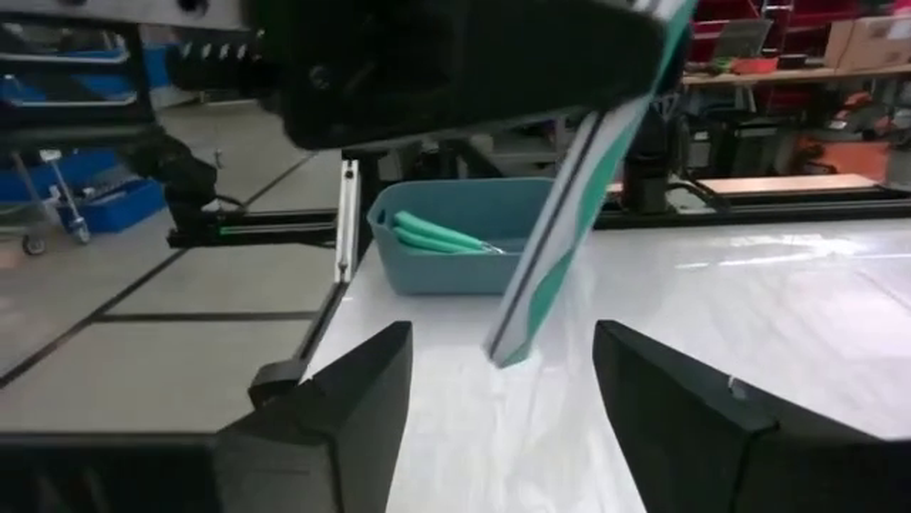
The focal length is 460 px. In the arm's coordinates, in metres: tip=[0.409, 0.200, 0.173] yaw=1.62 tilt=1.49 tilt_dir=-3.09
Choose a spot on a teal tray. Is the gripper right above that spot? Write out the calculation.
Teal tray: pixel (456, 227)
Going straight down, the gripper lands at: (502, 337)
Gap right in the picture ≈ -0.026 m
Gap up in the picture ≈ 0.423 m
Picture right, in the arm's axes = (cos(yaw), sin(yaw)) = (cos(1.62), sin(1.62)) = (-0.049, 0.999)
Picture up, in the arm's axes = (-sin(yaw), cos(yaw)) = (-0.999, -0.049)
Move = gap right · picture right + gap up · picture up = -0.026 · (-0.049, 0.999) + 0.423 · (-0.999, -0.049) = (-0.421, -0.047) m
New position = tip + move = (0.409, 0.200) + (-0.421, -0.047) = (-0.012, 0.153) m
Length of the move = √((-0.421)² + (-0.047)²) = 0.424 m
Lined up (within 0.02 m)? 0.424 ≥ 0.02, so no
